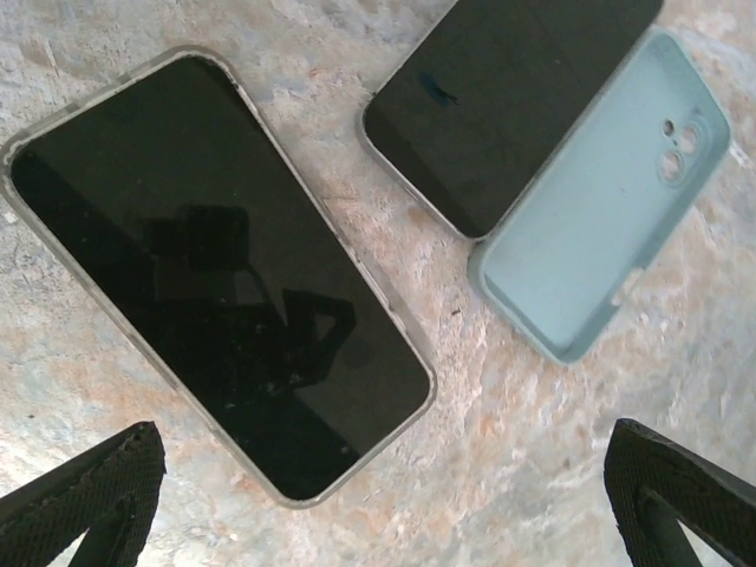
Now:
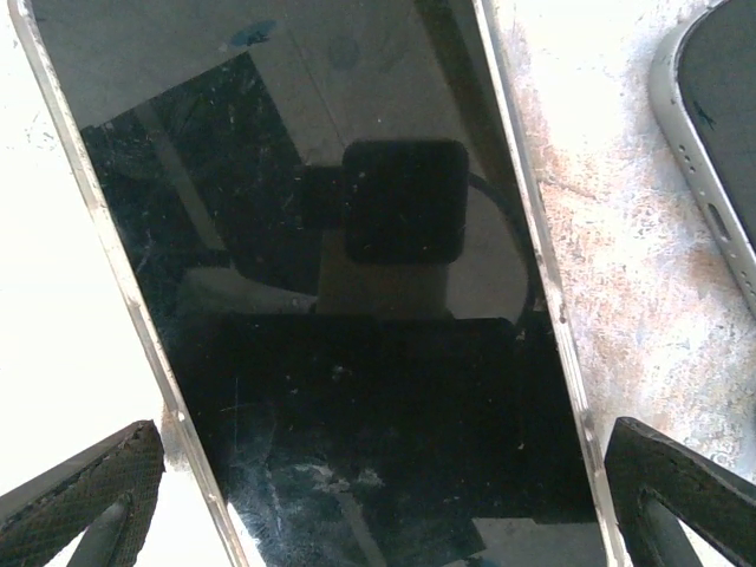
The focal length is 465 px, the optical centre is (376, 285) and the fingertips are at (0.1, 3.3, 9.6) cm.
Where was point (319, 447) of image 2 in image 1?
[263, 373]
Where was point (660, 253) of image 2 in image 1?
[394, 215]
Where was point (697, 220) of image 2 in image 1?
[405, 194]
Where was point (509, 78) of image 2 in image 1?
[290, 154]
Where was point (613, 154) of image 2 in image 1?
[354, 174]
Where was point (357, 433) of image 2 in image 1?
[281, 357]
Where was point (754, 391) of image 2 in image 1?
[463, 268]
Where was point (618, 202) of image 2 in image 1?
[365, 197]
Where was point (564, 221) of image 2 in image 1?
[342, 215]
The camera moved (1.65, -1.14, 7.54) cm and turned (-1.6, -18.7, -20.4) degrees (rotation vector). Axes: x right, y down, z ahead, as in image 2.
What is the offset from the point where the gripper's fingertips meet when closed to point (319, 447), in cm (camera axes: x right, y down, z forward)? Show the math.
Match in image 1: (263, 373)
Lens distortion: small
With the camera's turn undone = (263, 373) rotated by (1.6, 18.7, 20.4) degrees = (394, 340)
Shift in y = 340 - 447 = -107 px
Pixels from centre = 340 - 285 = 55 px
Depth = (focal length * move down - pixels from centre * move ahead) / shift = (465 * (-1.14) - 55 * 7.54) / (-107) = (-530.1 - 414.7) / (-107) = -944.8 / (-107) = 8.8 cm
Right of the camera = (x - centre x) * depth / focal length = (319 - 376) * 8.8 / 465 = -1.1 cm
Down from the camera = (y - centre y) * depth / focal length = (447 - 285) * 8.8 / 465 = 3.1 cm
From the fingertips = (right, down, depth) - fingertips = (-1.1, 3.1, 8.8) - (0.1, 3.3, 9.6) = (-1.2, -0.2, -0.8) cm
Between the fingers? yes
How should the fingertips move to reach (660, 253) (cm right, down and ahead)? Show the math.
Match in image 1: (394, 215)
Lens distortion: small
With the camera's turn undone = (394, 215) rotated by (1.6, 18.7, 20.4) degrees = (579, 236)
Shift in x = 579 - 660 = -81 px
Pixels from centre = 579 - 376 = 203 px
Depth = (focal length * move right - pixels from centre * move ahead) / shift = (465 * 1.65 - 203 * 7.54) / (-81) = (767.25 - 1530.62) / (-81) = -763.37 / (-81) = 9.4 cm
Right of the camera = (x - centre x) * depth / focal length = (660 - 376) * 9.4 / 465 = 5.7 cm
Down from the camera = (y - centre y) * depth / focal length = (253 - 285) * 9.4 / 465 = -0.6 cm
From the fingertips = (right, down, depth) - fingertips = (5.7, -0.6, 9.4) - (0.1, 3.3, 9.6) = (5.6, -3.9, -0.2) cm
Between the fingers? no
